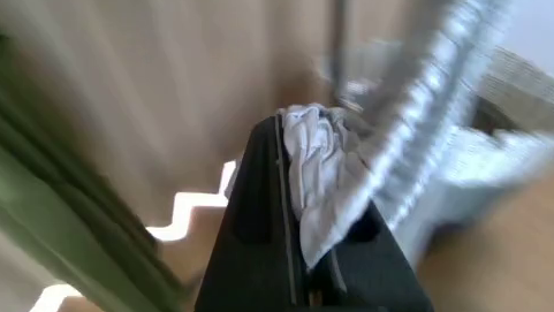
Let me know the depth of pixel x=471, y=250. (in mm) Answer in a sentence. Pixel x=471, y=250 is at a depth of 923 mm.
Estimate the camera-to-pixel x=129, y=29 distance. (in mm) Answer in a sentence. The camera is separated from pixel x=129, y=29 by 633 mm.
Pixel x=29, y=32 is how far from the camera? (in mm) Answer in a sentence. Seen from the camera, pixel x=29, y=32 lies at a depth of 536 mm.
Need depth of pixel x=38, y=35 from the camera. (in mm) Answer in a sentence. The camera is separated from pixel x=38, y=35 by 545 mm.
